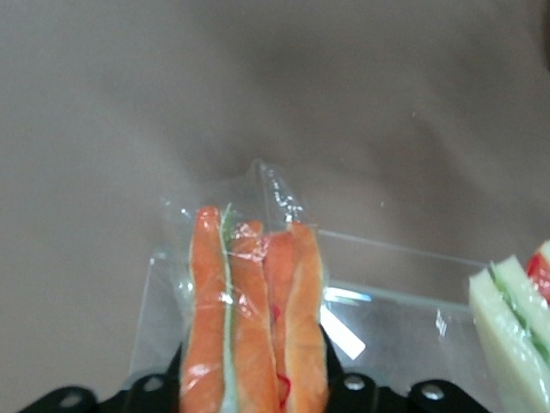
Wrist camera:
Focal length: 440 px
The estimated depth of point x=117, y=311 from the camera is 14.4 in.
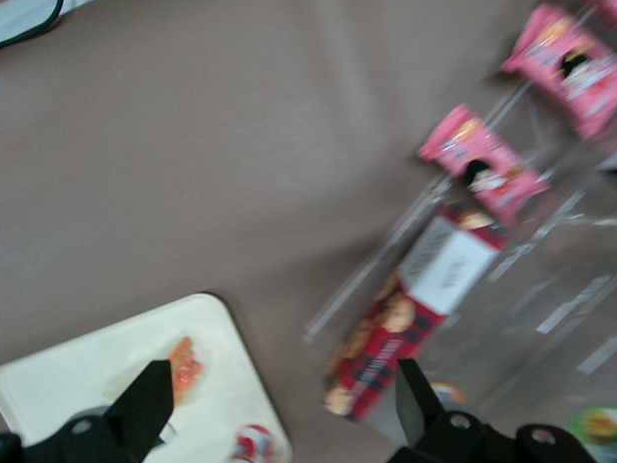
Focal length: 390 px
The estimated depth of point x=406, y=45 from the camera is 16.4 in.
